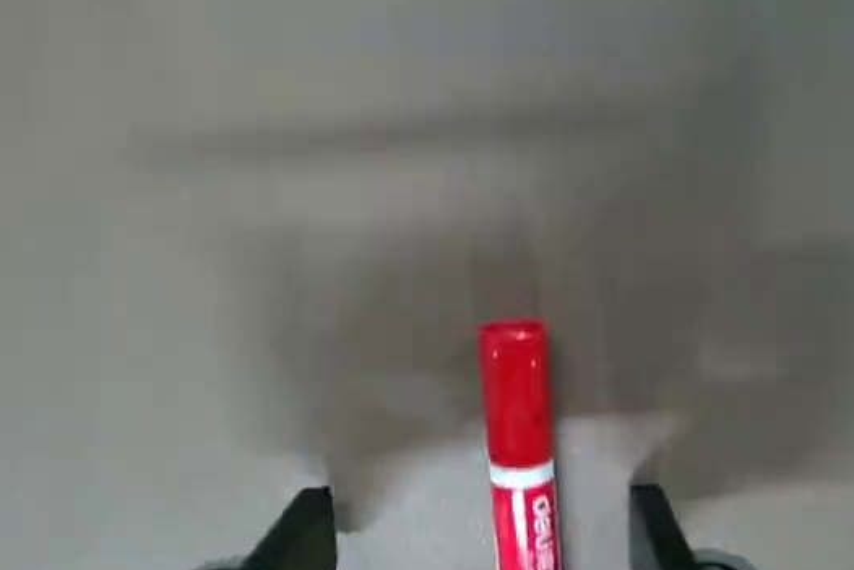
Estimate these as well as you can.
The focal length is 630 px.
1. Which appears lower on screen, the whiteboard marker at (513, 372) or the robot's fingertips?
The robot's fingertips are lower in the photo.
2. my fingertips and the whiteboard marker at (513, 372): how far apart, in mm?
47 mm away.
